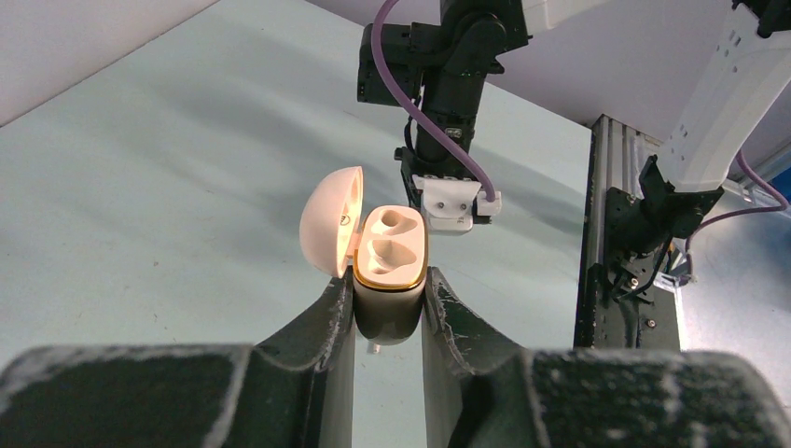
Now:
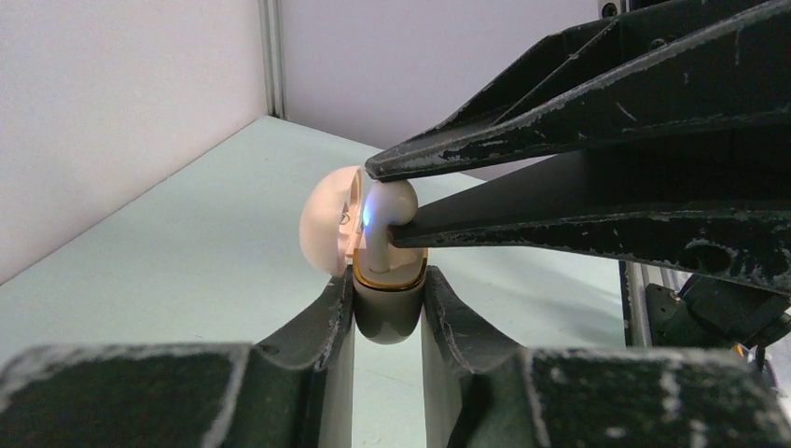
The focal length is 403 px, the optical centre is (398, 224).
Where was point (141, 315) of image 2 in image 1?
[149, 169]
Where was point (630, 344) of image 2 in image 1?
[585, 233]
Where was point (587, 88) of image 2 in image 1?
moved
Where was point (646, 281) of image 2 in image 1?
[609, 185]
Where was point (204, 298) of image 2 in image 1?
[209, 159]
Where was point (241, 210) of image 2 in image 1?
[236, 78]
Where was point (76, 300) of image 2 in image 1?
[81, 149]
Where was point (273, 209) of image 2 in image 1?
[269, 81]
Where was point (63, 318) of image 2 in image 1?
[72, 165]
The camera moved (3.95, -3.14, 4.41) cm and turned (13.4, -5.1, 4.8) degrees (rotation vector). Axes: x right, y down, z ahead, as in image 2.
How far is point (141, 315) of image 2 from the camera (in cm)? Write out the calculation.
In image 1: (149, 169)
Lens distortion: small
Corrected for the turn = (149, 169) rotated by (-13.4, 5.1, -4.8) degrees = (196, 283)
Parallax in x = 196 − 141 = 55 px
Pixels from centre = 196 − 398 = -202 px
Depth = (focal length × move right − pixels from centre × move ahead) ÷ parallax = (403 × 3.95 − (-202) × 4.41) ÷ 55 = (1591.85 − (-890.82)) ÷ 55 = 2482.67 ÷ 55 = 45.1 cm
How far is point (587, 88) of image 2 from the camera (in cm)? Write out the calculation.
In image 1: it moved, so can't triangulate
Estimated depth ≈ 8.6 cm
